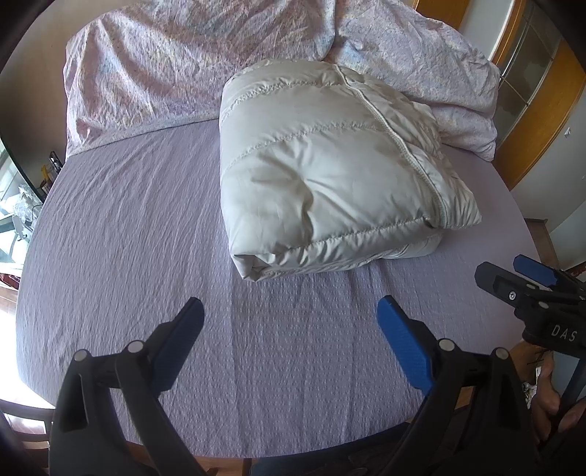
Input: Does the camera see the puffy cream quilted jacket seen at 330,172 at a greater distance than the spot at pixel 281,331?
A) Yes B) No
Output: B)
Input: I want to know how far the pink flowery pillows seen at 176,62 is from the camera.
A) 0.06 m B) 0.27 m C) 0.16 m D) 0.10 m
Output: B)
Input: Which object lies further away from the lens, the crinkly purple bed sheet seen at 121,234 or the spot at pixel 331,371?
A) the crinkly purple bed sheet seen at 121,234 B) the spot at pixel 331,371
Output: A)
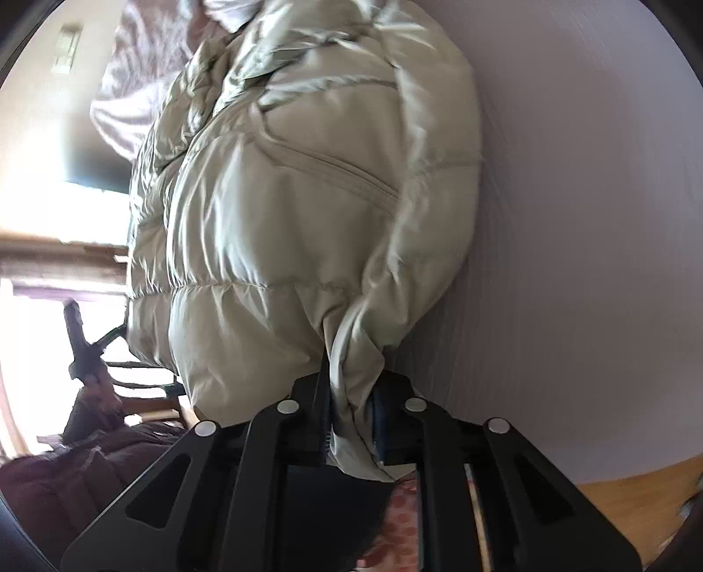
Input: Does the camera see the sheet seen at 571,220 at a greater distance than the spot at pixel 249,151?
A) Yes B) No
Output: B)
Input: I want to know how far the spot at pixel 305,211 is from the camera.
A) 0.05 m B) 0.12 m
Output: B)
Input: Which object lies further away from the lens, the spot at pixel 512,186 or the spot at pixel 272,63?
A) the spot at pixel 512,186 B) the spot at pixel 272,63
Output: B)
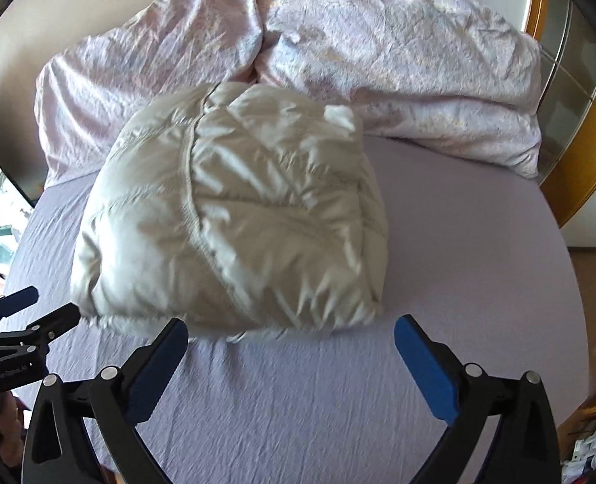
Input: Does the camera see the spot at pixel 419,65 at a greater distance than the spot at pixel 341,231?
A) Yes B) No
Output: A)
Input: I want to know how far the spot at pixel 441,397 is from the camera.
A) 0.04 m B) 0.02 m C) 0.01 m D) 0.06 m
Output: D)
Input: Which object lies further away from the lens, the folded white jacket seen at 227,212 or the spot at pixel 212,415?
A) the folded white jacket seen at 227,212 B) the spot at pixel 212,415
Output: B)
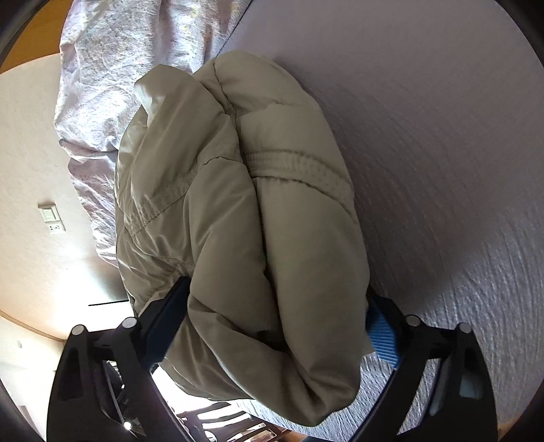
Input: Does the camera see the spot at pixel 125,78 at a greater distance than the spot at pixel 112,233?
A) Yes B) No
Output: B)
Input: I want to know how far the spot at pixel 387,150 is from the camera.
A) 0.06 m B) 0.09 m C) 0.13 m
Output: B)
Input: Which object lies further away from the lens, the spot at pixel 259,41 or the spot at pixel 155,355?
A) the spot at pixel 155,355 B) the spot at pixel 259,41
Output: B)
